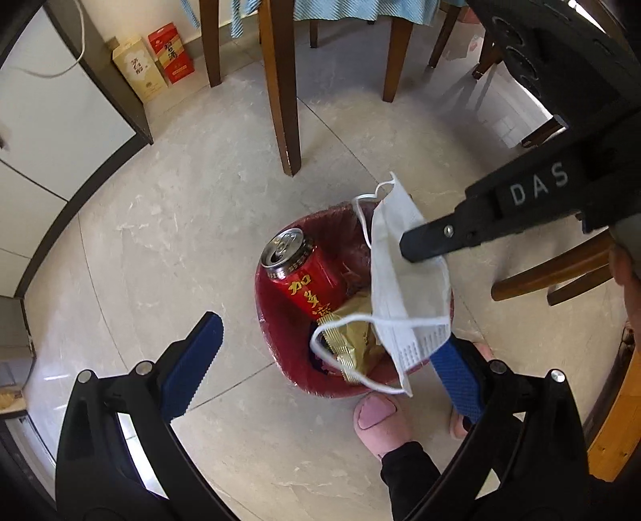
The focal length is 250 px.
What distance separates point (365, 76) from point (186, 278)?
[A] 111 centimetres
[B] 76 centimetres
B
Compare point (376, 436) with point (151, 236): which one is closer to the camera?
[A] point (376, 436)
[B] point (151, 236)
A
Which of point (365, 76) or point (352, 376) is the shorter distance from the camera?
[A] point (365, 76)
[B] point (352, 376)
B
